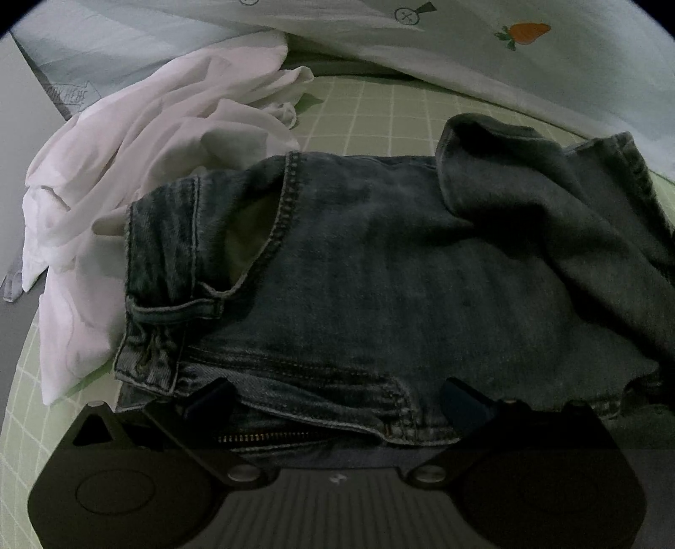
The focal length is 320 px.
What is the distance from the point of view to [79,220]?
0.16m

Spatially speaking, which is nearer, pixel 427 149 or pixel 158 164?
pixel 158 164

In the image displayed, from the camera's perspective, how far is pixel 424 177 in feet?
0.60

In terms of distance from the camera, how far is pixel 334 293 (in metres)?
0.16

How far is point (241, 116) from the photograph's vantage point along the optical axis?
0.21 m

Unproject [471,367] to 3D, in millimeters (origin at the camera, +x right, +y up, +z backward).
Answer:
(63, -32, -139)

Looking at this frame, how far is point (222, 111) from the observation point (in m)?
0.20

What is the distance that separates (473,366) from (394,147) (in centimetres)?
20.2

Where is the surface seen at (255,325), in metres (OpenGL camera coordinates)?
(-0.042, -0.012, -0.153)

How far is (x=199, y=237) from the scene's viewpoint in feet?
0.48

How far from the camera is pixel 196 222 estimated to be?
14.5cm

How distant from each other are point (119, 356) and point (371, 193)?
0.18 metres

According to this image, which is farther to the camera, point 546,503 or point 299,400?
point 299,400

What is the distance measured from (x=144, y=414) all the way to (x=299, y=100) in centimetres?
35.7

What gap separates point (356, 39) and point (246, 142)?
24.3 cm

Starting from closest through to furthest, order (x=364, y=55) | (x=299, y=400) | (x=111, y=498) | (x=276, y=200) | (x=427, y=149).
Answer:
1. (x=111, y=498)
2. (x=299, y=400)
3. (x=276, y=200)
4. (x=427, y=149)
5. (x=364, y=55)

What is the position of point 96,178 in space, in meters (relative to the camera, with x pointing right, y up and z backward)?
(-0.182, 0.091, -0.168)

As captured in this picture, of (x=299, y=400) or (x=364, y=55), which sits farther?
(x=364, y=55)

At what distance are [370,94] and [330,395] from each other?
0.34m

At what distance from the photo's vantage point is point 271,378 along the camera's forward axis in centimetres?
14.4

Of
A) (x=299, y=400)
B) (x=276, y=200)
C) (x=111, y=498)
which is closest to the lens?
(x=111, y=498)

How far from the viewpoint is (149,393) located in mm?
148

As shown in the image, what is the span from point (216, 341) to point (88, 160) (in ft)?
0.62
